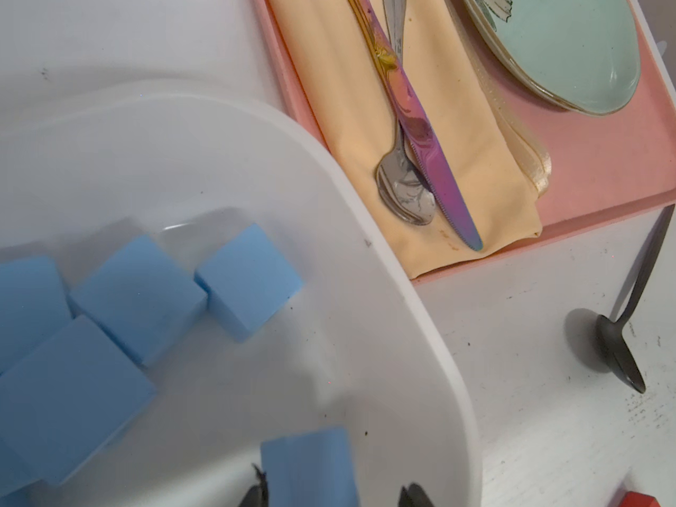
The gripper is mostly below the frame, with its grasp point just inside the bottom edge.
side-to-side offset of the blue cube located at (248, 278) from fingertips
Use centimeters.
left by 3cm
how far till the fingertips are even with the blue cube located at (248, 278)
Use centimeters.
about 6cm
